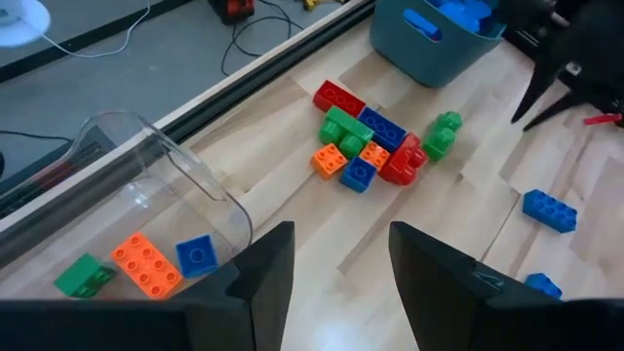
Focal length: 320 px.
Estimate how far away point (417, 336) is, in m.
0.084
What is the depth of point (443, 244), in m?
0.086
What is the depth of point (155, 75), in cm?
136.2
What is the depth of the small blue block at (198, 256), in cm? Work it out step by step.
Actual size ~ 3.4 cm
Edge pixels: (178, 263), (214, 251)
Apparent size = sqrt((214 - 178)**2 + (263 - 251)**2) = 38 px
Distance from the camera = focal length * actual size / apparent size = 320 * 3.4 / 38 = 28.6 cm
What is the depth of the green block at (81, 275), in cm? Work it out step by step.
Actual size ~ 3.3 cm
Edge pixels: (71, 265), (97, 292)
Apparent size = sqrt((97 - 71)**2 + (292 - 265)**2) = 37 px
Distance from the camera = focal length * actual size / apparent size = 320 * 3.3 / 37 = 28.5 cm
